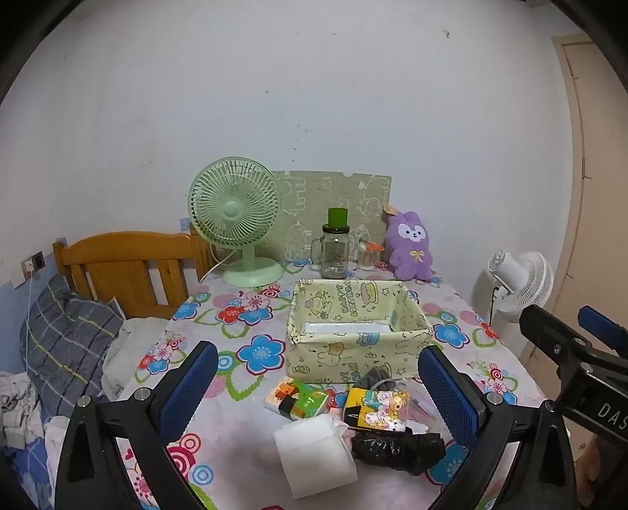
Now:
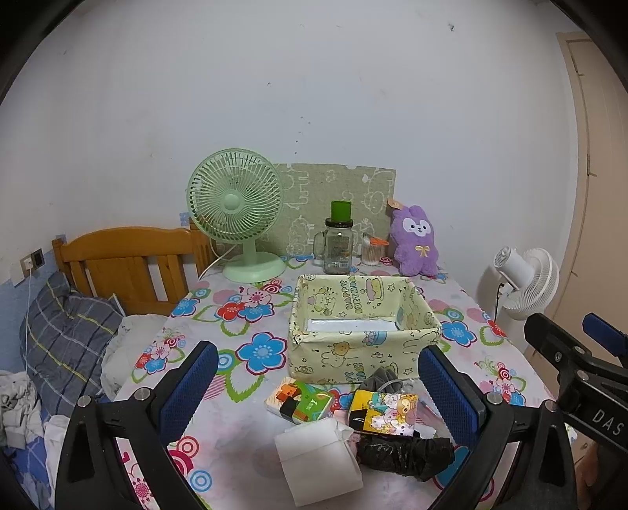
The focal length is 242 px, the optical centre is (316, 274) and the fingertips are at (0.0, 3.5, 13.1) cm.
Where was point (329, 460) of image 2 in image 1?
[325, 454]
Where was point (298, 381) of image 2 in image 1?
[296, 380]
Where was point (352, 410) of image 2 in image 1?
[346, 406]
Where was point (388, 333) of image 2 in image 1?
[381, 334]
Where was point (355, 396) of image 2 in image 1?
[350, 394]
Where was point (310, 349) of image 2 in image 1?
[307, 349]
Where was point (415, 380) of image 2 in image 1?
[408, 379]
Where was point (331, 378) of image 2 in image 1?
[327, 377]
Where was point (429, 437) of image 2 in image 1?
[421, 432]
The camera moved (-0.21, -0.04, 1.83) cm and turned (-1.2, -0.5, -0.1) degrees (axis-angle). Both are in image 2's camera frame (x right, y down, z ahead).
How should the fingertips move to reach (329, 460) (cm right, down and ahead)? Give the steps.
In image 1: (325, 454)
Lens distortion: too large to triangulate
Depth by eye ≈ 18.6 cm
Right of the camera ≈ 1.2 cm
Down from the camera ≈ 18.3 cm
From the fingertips = (right, down, depth) - fingertips = (1.2, 18.3, 18.6) - (0.0, 3.5, 13.1) = (1.2, 14.8, 5.5) cm
Is that point where the fingertips would close? no
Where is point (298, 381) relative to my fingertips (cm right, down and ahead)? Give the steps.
In image 1: (296, 380)
Lens distortion: small
Without the rotation = (296, 380) rotated by (1.2, 0.5, 0.1) degrees = (298, 374)
Parallax in y = 374 - 381 = -7 px, too small to triangulate
Depth by eye ≈ 30.5 cm
Right of the camera ≈ -2.4 cm
Down from the camera ≈ 14.5 cm
From the fingertips = (right, down, depth) - fingertips = (-2.4, 14.5, 30.5) - (0.0, 3.5, 13.1) = (-2.4, 11.0, 17.4) cm
Is that point where the fingertips would close? no
